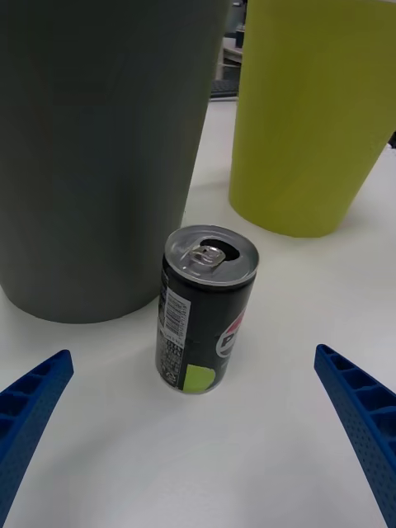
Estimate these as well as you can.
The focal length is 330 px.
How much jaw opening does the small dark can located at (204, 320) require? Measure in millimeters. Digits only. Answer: 48
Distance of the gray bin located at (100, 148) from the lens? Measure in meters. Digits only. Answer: 0.162
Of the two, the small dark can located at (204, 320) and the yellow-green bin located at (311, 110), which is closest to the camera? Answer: small dark can
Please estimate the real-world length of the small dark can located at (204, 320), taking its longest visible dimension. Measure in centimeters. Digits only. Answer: 11.4
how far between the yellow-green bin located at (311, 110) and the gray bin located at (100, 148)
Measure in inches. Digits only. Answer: 8.8
